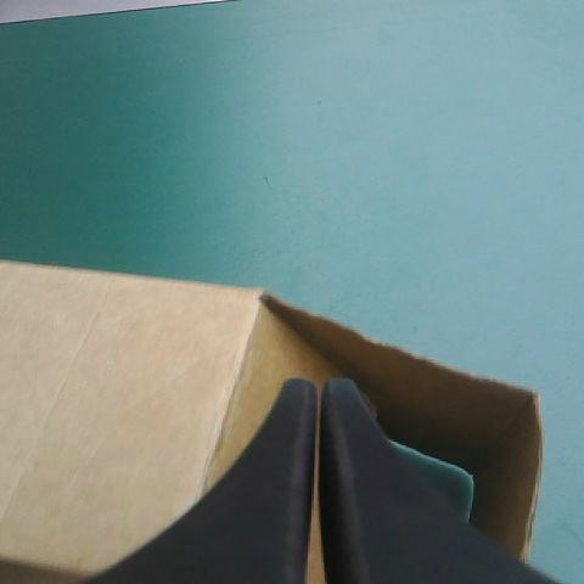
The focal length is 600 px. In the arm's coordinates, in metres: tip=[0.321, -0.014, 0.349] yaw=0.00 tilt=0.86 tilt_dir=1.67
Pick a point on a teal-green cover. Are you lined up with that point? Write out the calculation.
Teal-green cover: pixel (464, 179)
Spot straight below the gripper: (359, 532)
Gap right in the image ≈ 0.087 m
Gap up in the image ≈ 0.251 m
Image right, in the arm's axes = (cos(yaw), sin(yaw)) = (cos(0.00), sin(0.00)) = (1.000, 0.000)
Image up, in the arm's axes = (-sin(yaw), cos(yaw)) = (0.000, 1.000)
Move = gap right · image right + gap up · image up = 0.087 · (1.000, 0.000) + 0.251 · (0.000, 1.000) = (0.087, 0.251) m
Target = tip + move = (0.321, -0.014) + (0.087, 0.251) = (0.408, 0.237) m
Length of the move = √(0.087² + 0.251²) = 0.266 m
Lined up (within 0.02 m)? 0.266 ≥ 0.02, so no
